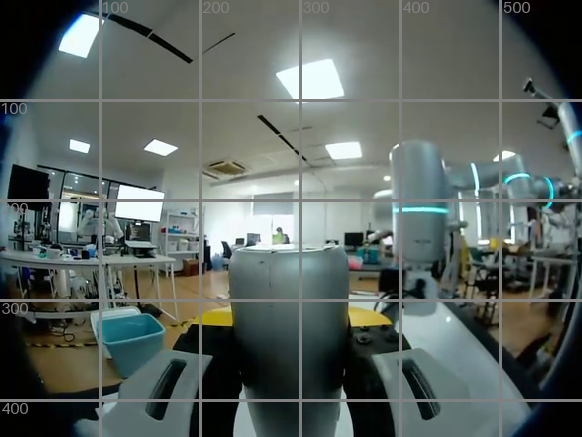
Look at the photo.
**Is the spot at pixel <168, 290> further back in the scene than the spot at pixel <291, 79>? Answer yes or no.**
Yes.

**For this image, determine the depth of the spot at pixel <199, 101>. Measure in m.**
Around 1.85 meters.

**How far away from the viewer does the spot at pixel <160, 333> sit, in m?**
Around 0.91 meters.

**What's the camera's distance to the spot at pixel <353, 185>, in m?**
Around 4.89 meters.

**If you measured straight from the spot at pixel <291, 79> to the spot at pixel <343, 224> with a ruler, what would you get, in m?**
Around 3.76 meters.

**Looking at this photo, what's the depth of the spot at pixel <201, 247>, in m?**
Around 4.60 meters.

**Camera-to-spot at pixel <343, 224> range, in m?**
Around 4.79 meters.

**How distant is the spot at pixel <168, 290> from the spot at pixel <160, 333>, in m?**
Around 2.13 meters.

